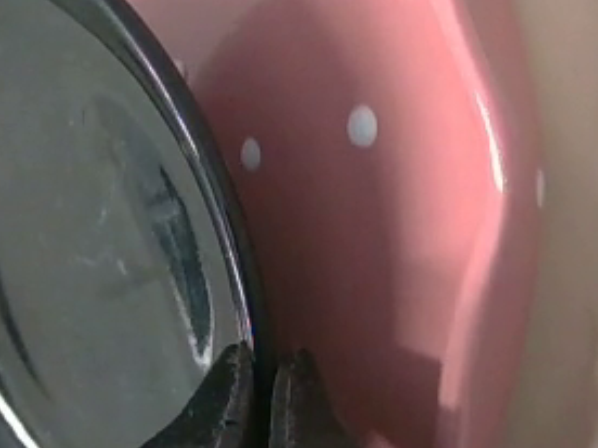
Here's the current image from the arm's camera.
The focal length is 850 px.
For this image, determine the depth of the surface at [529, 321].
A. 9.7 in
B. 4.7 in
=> B
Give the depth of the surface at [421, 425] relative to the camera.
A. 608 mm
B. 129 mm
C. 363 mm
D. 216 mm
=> B
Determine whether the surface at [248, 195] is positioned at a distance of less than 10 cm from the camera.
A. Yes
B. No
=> B
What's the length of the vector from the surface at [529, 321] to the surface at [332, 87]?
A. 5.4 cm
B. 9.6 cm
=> A
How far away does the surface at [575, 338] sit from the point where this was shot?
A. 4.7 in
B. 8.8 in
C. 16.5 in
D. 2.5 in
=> A
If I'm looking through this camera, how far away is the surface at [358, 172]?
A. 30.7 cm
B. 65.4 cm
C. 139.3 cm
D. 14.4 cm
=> D
